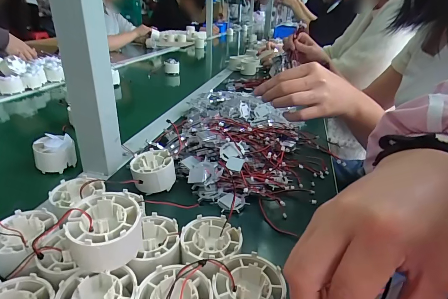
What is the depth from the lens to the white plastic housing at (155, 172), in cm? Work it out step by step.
Edge pixels: (130, 171), (175, 171)
True size parallel to the image plane ≈ 5.6 cm
Apparent size = 175 − 130 = 45 px
Focal length ≈ 290 px
Depth = focal length × true size ÷ apparent size = 290 × 5.6 ÷ 45 = 36.1 cm
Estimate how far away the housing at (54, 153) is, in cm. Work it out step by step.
Edge pixels: (33, 153), (76, 153)
True size parallel to the image plane ≈ 6.1 cm
Apparent size = 76 − 33 = 43 px
Depth = focal length × true size ÷ apparent size = 290 × 6.1 ÷ 43 = 41.1 cm
